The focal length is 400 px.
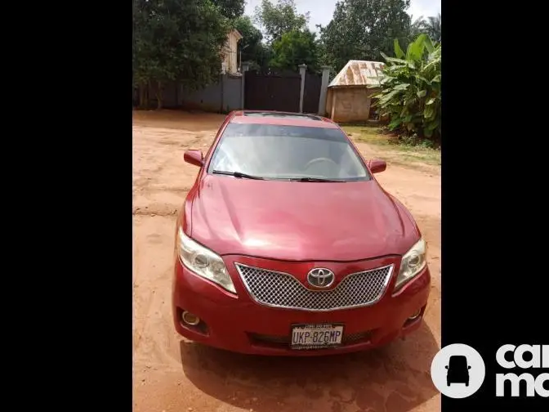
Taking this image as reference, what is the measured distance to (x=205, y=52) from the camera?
15.8m

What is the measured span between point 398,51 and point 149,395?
13.5 metres

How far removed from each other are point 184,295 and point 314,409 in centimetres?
94

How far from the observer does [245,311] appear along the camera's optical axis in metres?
2.12

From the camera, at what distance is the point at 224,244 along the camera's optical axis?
224cm

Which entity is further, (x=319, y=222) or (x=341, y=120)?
(x=341, y=120)

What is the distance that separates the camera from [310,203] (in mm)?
2728

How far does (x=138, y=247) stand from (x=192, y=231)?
187cm

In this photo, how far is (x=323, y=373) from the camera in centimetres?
245

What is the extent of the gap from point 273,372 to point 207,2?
651 inches

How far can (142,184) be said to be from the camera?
20.2 ft

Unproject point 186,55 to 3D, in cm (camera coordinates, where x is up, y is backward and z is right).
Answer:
(565, -1526, -331)

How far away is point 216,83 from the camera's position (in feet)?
60.3

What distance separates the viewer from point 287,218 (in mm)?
2487

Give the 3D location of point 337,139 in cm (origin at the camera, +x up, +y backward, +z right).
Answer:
(63, -378, 60)

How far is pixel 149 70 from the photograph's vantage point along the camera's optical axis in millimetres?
15146

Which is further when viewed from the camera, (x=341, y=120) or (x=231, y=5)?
(x=231, y=5)

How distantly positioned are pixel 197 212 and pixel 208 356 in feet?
3.00

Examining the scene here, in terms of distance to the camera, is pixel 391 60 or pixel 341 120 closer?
pixel 391 60

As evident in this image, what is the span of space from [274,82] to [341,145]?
15847 millimetres

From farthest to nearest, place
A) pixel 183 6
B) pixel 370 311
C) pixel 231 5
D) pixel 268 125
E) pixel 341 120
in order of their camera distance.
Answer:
pixel 231 5 > pixel 341 120 > pixel 183 6 > pixel 268 125 > pixel 370 311

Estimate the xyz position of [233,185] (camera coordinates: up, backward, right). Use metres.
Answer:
(0.14, -2.92, -0.30)

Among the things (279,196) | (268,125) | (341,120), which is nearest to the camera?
(279,196)
